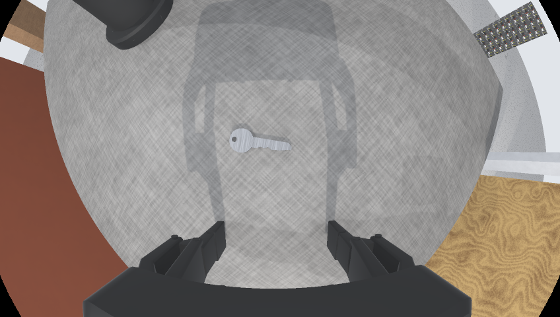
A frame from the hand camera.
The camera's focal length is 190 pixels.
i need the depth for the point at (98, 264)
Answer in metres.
0.262 m
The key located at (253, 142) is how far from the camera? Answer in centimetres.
14.0 cm
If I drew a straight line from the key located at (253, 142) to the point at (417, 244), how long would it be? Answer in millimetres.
199 mm
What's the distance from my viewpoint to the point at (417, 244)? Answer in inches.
5.9 in
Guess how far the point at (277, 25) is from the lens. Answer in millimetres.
141 mm
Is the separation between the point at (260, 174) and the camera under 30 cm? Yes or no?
yes
